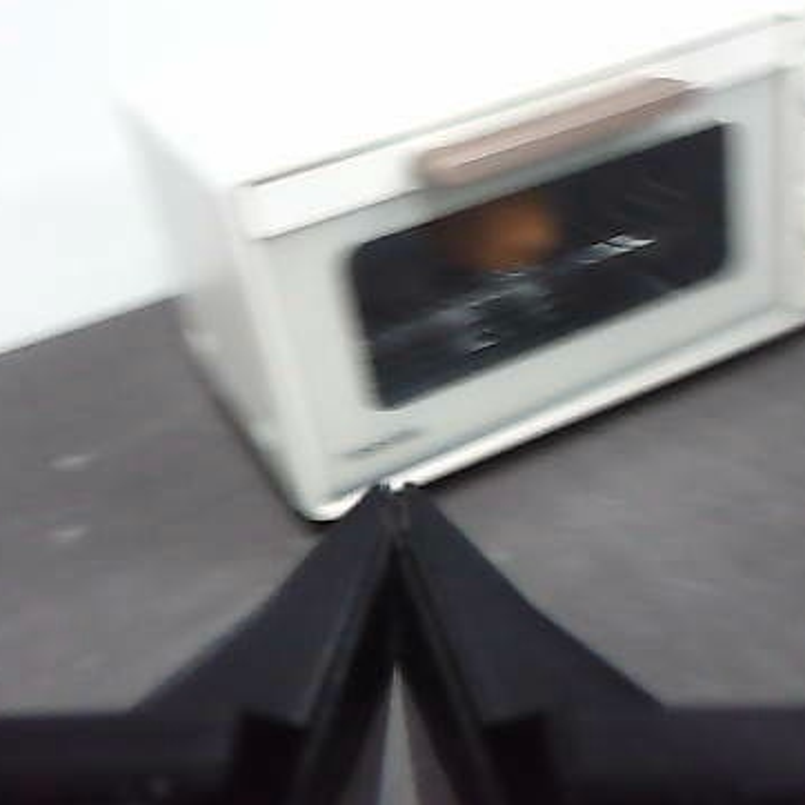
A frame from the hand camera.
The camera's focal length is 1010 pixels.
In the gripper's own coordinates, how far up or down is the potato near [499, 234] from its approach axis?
In the end effector's frame, the vertical correction needed to align with the potato near [499, 234] is 5.7 cm down.
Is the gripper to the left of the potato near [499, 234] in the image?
yes
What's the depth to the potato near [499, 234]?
The camera is 46.1 cm from the potato near [499, 234].
